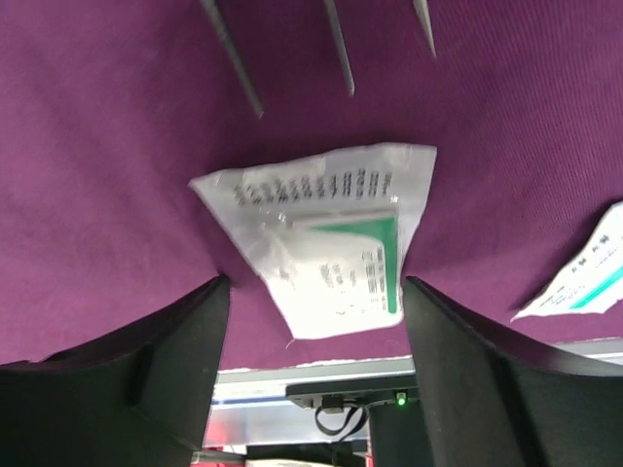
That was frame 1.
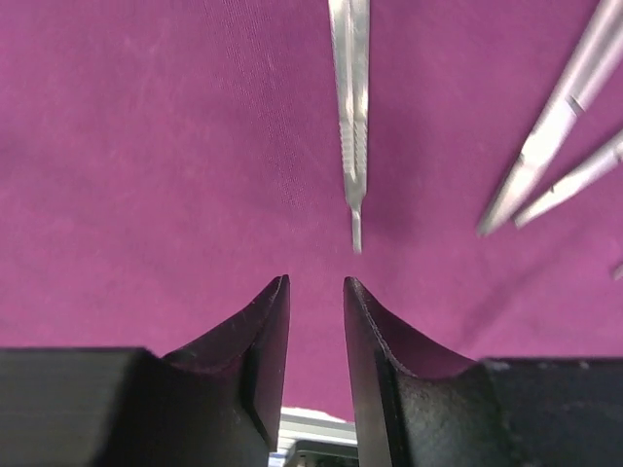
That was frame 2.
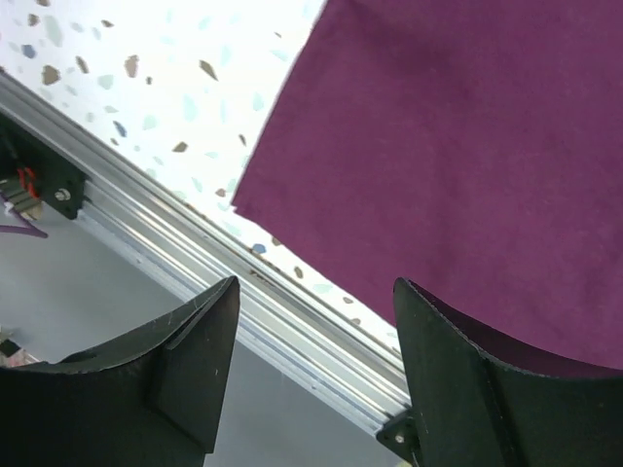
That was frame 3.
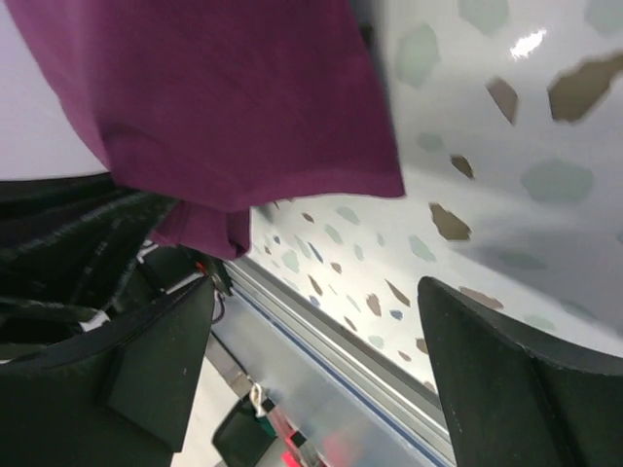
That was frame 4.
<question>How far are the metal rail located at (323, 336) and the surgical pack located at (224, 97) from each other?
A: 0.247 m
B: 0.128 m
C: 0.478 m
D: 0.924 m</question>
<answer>A</answer>
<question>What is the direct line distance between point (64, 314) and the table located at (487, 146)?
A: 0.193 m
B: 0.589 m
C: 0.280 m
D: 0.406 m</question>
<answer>A</answer>
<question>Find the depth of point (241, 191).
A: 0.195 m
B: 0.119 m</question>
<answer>A</answer>
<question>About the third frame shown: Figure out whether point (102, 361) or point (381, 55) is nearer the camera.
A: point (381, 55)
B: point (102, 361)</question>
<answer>B</answer>
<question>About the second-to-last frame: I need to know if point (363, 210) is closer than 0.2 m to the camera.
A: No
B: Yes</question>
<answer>A</answer>
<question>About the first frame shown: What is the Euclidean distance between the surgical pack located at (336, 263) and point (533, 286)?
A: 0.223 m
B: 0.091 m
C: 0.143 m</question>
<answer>B</answer>
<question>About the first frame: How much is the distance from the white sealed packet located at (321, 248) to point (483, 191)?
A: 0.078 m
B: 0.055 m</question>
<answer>B</answer>
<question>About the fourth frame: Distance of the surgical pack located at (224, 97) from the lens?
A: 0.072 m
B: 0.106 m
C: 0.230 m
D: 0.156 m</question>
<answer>D</answer>
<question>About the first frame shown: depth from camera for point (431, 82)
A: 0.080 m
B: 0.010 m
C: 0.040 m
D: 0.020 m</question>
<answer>A</answer>
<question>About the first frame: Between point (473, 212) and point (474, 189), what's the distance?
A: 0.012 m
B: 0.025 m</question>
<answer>A</answer>
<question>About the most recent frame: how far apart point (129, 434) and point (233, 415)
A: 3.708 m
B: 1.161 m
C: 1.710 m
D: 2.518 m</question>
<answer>D</answer>
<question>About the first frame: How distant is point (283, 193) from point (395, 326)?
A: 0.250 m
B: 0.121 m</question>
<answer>B</answer>
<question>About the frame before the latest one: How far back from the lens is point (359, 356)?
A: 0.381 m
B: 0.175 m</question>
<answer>A</answer>
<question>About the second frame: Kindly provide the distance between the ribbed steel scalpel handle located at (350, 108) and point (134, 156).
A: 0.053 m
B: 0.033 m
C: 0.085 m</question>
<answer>C</answer>
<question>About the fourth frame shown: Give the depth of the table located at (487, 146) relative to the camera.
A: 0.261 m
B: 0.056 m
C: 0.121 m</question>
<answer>C</answer>
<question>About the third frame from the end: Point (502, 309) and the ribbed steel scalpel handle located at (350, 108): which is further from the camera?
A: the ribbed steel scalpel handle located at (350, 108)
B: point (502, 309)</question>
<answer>B</answer>
